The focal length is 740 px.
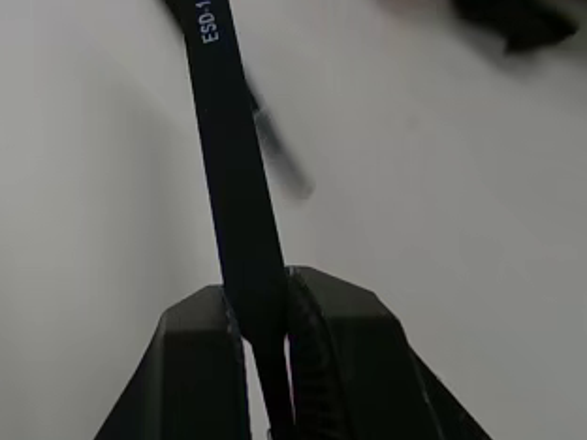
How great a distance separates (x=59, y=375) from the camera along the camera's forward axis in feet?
0.40

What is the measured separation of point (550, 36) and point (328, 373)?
14.9 centimetres

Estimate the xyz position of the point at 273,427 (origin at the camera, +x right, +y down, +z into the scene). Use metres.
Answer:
(-0.002, 0.025, 0.088)

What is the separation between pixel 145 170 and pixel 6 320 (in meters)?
0.04

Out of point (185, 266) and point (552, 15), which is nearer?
point (185, 266)

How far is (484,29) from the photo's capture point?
196 mm

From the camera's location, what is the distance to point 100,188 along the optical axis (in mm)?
147

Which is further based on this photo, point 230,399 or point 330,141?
point 330,141

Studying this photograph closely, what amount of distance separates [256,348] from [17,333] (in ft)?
0.18

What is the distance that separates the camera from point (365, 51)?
7.27 inches

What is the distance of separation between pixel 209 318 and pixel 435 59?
0.12 m

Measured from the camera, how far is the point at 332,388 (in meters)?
0.07

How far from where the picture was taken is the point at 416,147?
16.7 cm

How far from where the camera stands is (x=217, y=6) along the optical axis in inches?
4.75

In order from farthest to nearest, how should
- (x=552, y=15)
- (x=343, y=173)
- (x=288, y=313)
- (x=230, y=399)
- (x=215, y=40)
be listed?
(x=552, y=15)
(x=343, y=173)
(x=215, y=40)
(x=288, y=313)
(x=230, y=399)

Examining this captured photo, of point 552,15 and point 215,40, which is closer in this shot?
point 215,40

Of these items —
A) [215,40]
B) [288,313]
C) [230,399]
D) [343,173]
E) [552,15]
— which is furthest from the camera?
[552,15]

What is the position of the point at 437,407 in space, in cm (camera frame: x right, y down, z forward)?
(1.3, 1.7, 7.1)

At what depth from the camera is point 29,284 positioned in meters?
0.13

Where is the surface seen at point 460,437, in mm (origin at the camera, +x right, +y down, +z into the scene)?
(15, 19, 69)

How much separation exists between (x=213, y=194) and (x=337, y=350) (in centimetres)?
3.8

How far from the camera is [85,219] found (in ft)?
0.47
